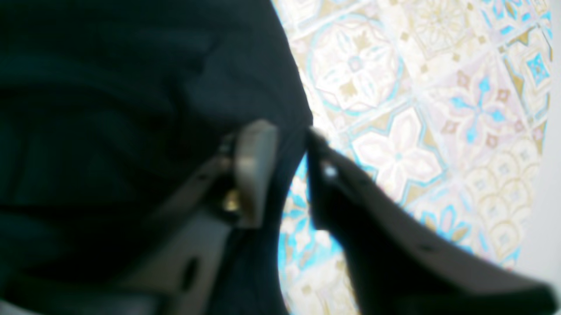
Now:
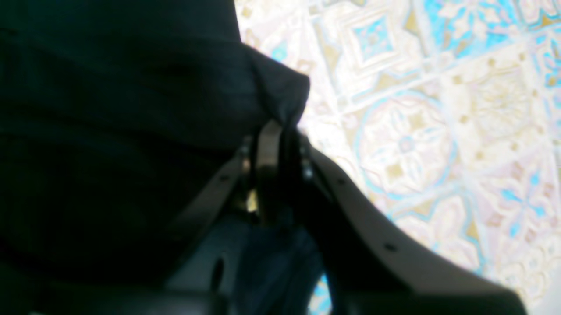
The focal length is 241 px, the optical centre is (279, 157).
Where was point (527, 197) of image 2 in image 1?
[480, 104]
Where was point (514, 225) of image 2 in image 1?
[470, 131]
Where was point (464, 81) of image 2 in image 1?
[399, 1]
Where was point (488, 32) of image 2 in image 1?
out of view
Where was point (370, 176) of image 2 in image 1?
[325, 96]
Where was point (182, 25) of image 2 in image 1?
out of view
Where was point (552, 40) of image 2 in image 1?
out of view
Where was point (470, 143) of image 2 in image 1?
[415, 57]
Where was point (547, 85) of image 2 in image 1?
out of view
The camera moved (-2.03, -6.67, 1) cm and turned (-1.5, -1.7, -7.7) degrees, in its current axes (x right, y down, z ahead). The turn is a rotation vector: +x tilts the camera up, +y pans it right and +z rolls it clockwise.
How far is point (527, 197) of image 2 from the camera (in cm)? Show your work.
Same point in image 1: (480, 104)
Lens distortion: small
With the camera's turn undone = (480, 104) rotated by (1.5, 1.7, 7.7) degrees = (499, 125)
Disparity in y = 125 − 197 = -72 px
Pixels from centre = 125 − 157 = -32 px
Depth = (focal length × move down − pixels from centre × move ahead) ÷ disparity = (241 × (-6.67) − (-32) × 1) ÷ (-72) = (-1607.47 − (-32)) ÷ (-72) = -1575.47 ÷ (-72) = 21.9 cm
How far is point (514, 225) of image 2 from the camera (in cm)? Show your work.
Same point in image 1: (470, 131)
Lens distortion: small
With the camera's turn undone = (470, 131) rotated by (1.5, 1.7, 7.7) degrees = (485, 151)
Disparity in y = 151 − 225 = -74 px
Pixels from centre = 151 − 157 = -6 px
Depth = (focal length × move down − pixels from centre × move ahead) ÷ disparity = (241 × (-6.67) − (-6) × 1) ÷ (-74) = (-1607.47 − (-6)) ÷ (-74) = -1601.47 ÷ (-74) = 21.6 cm
